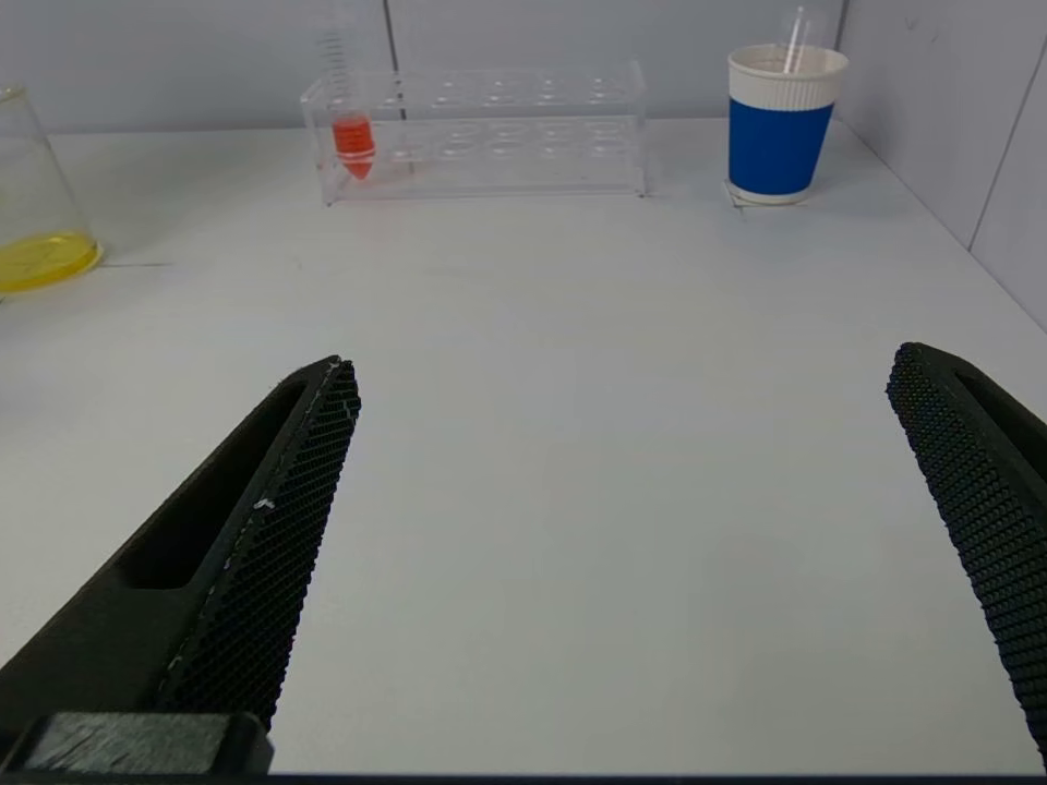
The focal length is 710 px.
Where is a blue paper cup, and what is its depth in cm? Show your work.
Location: (779, 101)
Edges: (788, 73), (788, 203)
Span in the image = 203 - 73 = 130 px
Real span: about 8.8 cm
Depth = focal length * real span / span in the image = 710 * 8.8 / 130 = 48.1 cm
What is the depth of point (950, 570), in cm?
25.9
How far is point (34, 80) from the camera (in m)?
0.638
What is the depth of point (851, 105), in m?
0.618
